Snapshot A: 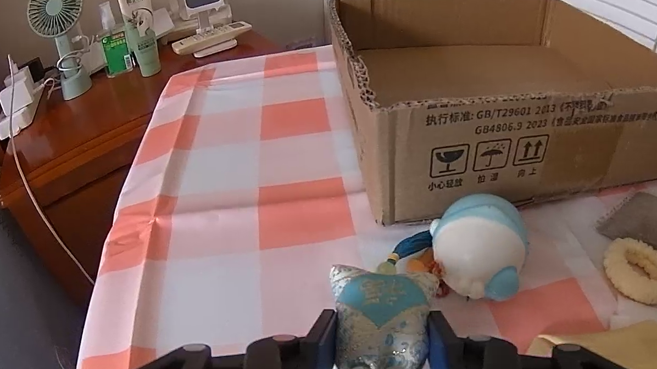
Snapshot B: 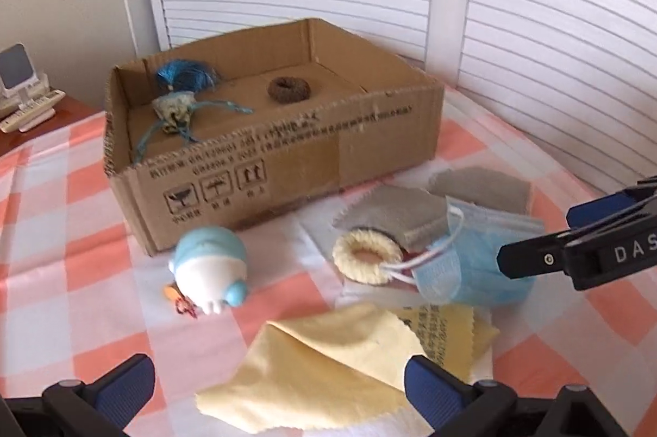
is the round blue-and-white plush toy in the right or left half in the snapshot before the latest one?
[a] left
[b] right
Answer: b
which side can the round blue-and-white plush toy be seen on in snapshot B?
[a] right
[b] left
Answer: b
